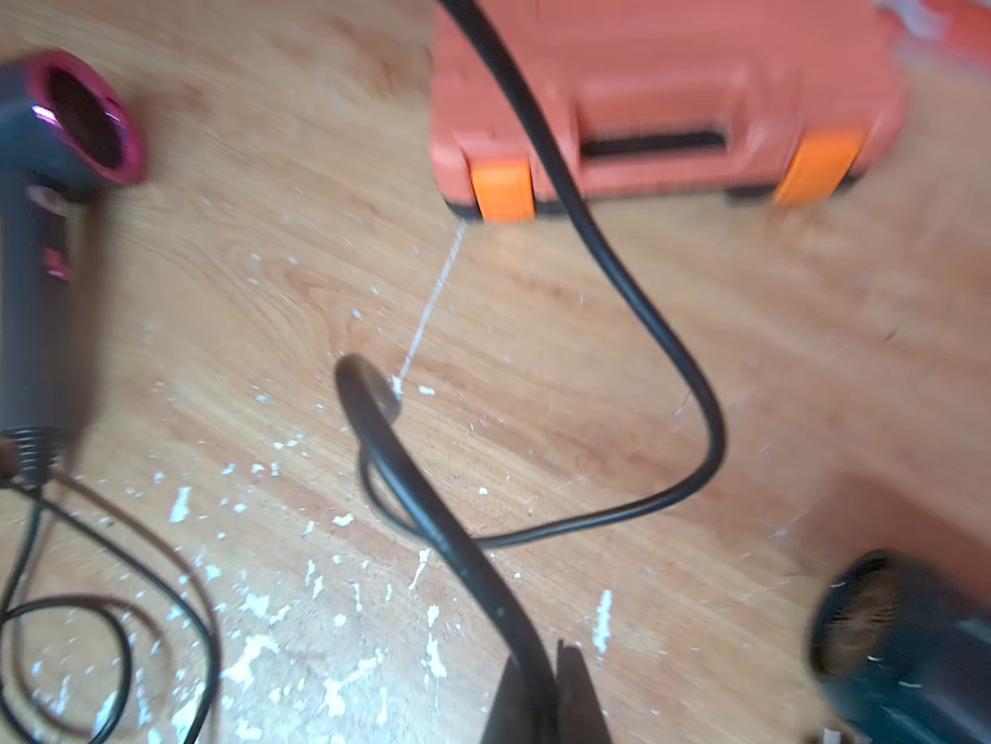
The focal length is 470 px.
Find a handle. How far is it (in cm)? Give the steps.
Location: (37, 283)
Edges: (34, 484), (36, 175)
Size in pixels = √((36 − 34)² + (484 − 175)²) = 309 px
Real size ≈ 18.7 cm
Distance = focal length × real size / size in pixels = 470 × 18.7 / 309 = 28.4 cm
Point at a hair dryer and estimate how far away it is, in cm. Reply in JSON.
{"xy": [13, 137], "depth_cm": 29.1}
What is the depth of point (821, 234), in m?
0.297
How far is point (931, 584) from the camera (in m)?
0.188
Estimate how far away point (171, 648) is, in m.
0.259
